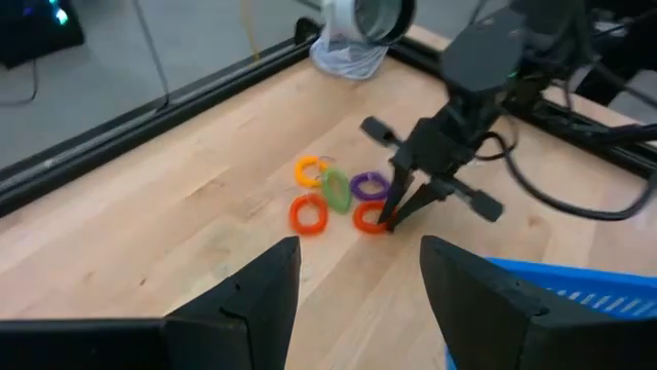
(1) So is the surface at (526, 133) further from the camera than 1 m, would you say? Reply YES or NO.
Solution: NO
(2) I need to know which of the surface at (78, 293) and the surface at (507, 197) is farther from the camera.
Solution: the surface at (507, 197)
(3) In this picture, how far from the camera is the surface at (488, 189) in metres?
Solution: 0.463 m
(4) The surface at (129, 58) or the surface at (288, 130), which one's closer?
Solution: the surface at (288, 130)
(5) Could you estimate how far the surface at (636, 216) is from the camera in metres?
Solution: 0.464 m
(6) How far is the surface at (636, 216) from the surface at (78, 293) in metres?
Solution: 0.689 m
